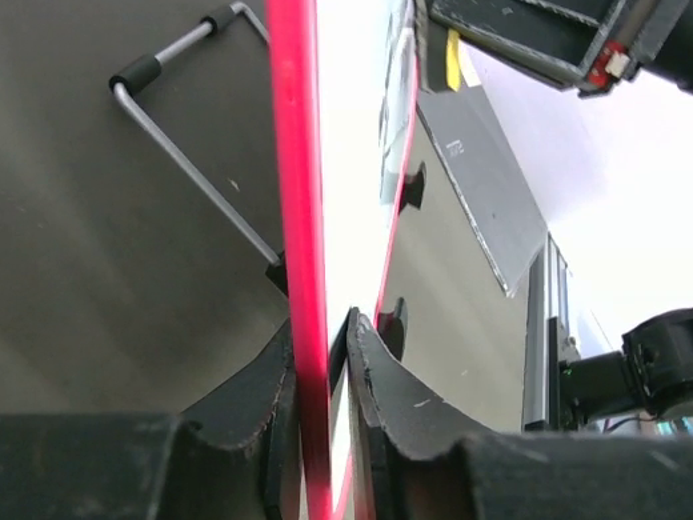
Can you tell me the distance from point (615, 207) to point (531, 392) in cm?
39.3

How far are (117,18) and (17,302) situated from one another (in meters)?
0.14

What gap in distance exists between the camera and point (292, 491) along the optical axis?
95mm

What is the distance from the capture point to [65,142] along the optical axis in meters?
0.18

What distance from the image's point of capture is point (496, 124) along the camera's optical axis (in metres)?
0.70

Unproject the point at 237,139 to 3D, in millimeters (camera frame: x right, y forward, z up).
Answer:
(-55, 262, 61)

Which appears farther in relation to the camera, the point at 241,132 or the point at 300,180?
the point at 241,132

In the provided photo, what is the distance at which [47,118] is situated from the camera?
177 millimetres

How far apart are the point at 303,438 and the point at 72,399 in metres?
0.08

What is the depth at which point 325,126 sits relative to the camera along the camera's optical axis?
0.09 meters

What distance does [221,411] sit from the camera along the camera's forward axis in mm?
80

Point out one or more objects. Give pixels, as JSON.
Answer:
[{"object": "wire leg", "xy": [177, 156]}]

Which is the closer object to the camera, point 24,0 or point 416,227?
point 24,0

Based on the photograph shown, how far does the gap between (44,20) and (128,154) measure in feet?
0.19

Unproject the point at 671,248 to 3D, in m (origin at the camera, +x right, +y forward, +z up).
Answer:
(0.457, 0.750, 0.016)

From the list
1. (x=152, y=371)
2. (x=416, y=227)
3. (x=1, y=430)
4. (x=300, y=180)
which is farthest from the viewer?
(x=416, y=227)

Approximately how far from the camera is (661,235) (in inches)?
29.39

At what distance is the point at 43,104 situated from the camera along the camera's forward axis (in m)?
0.18
